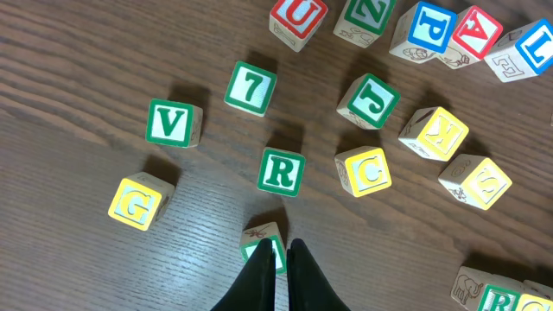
Reading the scene left to right like a line of text, which comes first, the yellow block at pixel (x=365, y=164) or the small green-faced wooden cube at pixel (x=265, y=231)?
Answer:
the small green-faced wooden cube
If the small green-faced wooden cube at pixel (x=265, y=231) drifted to the right in the image and the yellow block at pixel (x=365, y=164) didn't move, would the two get closer horizontally?
Answer:
yes
